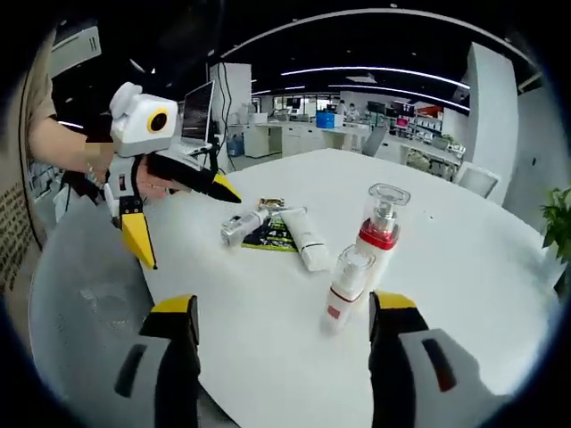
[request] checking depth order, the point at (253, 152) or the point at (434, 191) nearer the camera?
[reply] point at (434, 191)
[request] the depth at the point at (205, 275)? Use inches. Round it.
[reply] 11
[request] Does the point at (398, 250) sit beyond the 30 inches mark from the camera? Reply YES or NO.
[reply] NO
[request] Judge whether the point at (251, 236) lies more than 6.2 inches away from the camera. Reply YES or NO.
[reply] YES
